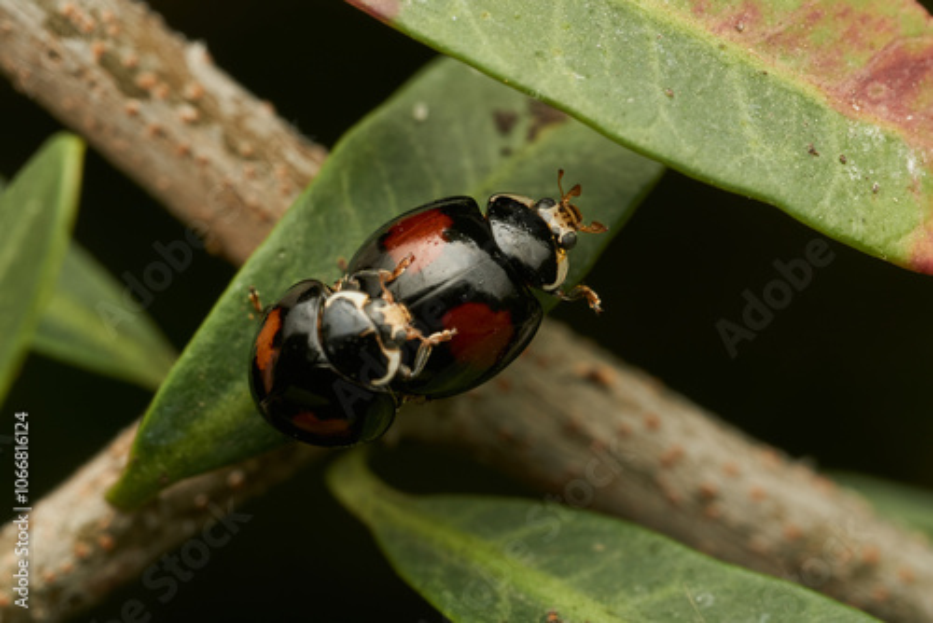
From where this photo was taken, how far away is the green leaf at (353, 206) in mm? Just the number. 33
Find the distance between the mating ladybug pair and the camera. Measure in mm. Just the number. 32
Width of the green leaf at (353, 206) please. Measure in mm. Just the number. 5
